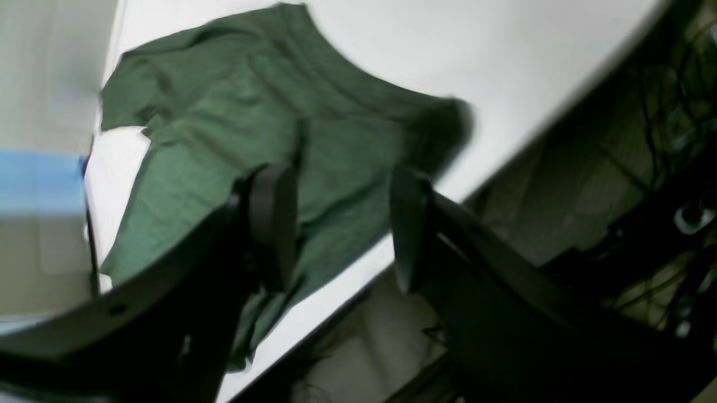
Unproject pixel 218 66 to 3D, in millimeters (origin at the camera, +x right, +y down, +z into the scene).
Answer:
(-142, -141, 318)

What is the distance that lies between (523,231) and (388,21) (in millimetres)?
801

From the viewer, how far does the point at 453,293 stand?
0.082 m

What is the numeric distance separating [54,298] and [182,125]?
647 millimetres

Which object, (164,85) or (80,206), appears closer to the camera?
(164,85)

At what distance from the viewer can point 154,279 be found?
6.3cm

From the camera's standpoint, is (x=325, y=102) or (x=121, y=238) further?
(x=121, y=238)

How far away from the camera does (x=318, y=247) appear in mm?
215

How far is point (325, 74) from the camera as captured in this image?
0.222 m

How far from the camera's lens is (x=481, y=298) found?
6.9 centimetres

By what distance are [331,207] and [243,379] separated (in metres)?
0.196

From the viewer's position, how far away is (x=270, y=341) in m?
0.264

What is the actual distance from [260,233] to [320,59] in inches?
7.12

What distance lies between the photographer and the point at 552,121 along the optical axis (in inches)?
5.00

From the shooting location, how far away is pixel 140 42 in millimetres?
499

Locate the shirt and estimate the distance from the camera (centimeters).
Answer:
[236,129], 29.1 centimeters

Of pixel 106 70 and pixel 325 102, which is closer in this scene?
pixel 325 102

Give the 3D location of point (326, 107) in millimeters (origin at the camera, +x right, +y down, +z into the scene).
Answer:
(-21, -68, 219)
